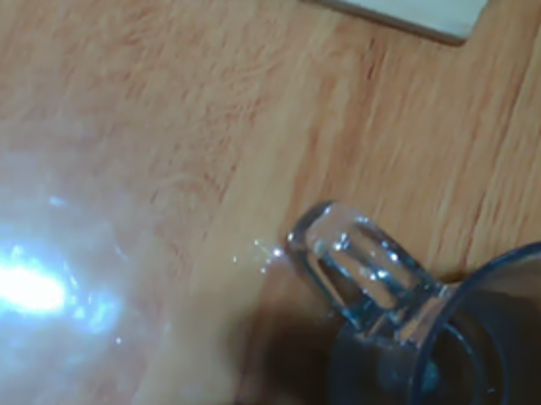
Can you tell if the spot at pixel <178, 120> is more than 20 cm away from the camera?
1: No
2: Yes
2: Yes
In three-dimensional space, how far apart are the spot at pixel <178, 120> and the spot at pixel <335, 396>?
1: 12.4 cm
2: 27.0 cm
1: 12.4 cm
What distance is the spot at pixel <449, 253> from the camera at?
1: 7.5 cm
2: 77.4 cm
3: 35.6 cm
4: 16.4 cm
3: 35.6 cm
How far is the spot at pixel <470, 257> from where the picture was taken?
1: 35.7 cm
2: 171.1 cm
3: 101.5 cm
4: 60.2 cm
1: 35.7 cm
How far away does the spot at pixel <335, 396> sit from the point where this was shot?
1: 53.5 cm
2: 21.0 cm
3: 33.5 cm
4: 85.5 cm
3: 33.5 cm
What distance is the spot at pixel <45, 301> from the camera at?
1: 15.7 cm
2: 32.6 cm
2: 32.6 cm
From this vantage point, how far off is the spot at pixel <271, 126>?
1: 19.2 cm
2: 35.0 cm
2: 35.0 cm
